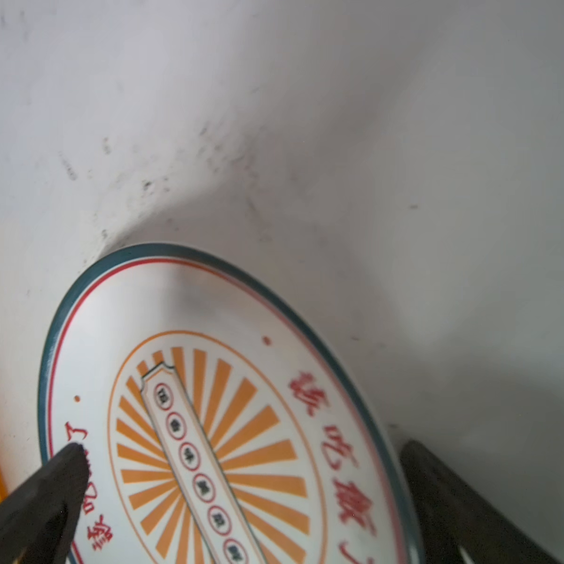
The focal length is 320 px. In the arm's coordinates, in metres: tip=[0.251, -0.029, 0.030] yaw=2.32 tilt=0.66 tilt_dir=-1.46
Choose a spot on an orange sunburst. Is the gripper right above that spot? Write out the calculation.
Orange sunburst: at (222, 414)
Going straight down, the gripper lands at: (267, 434)
Error right in the image: about -0.020 m
Error up in the image: about 0.001 m
Image right, in the arm's axes = (cos(yaw), sin(yaw)) = (cos(2.32), sin(2.32)) = (-0.681, 0.732)
Image up, in the arm's axes = (-sin(yaw), cos(yaw)) = (-0.732, -0.681)
Move = error right * image right + error up * image up = -0.020 * (-0.681, 0.732) + 0.001 * (-0.732, -0.681) = (0.013, -0.015) m
New position = tip + move = (0.251, -0.029) + (0.013, -0.015) = (0.264, -0.044) m
Distance to move = sqrt(0.013^2 + (-0.015)^2) = 0.01985 m
Lined up (within 0.02 m)? 0.01985 < 0.02, so yes
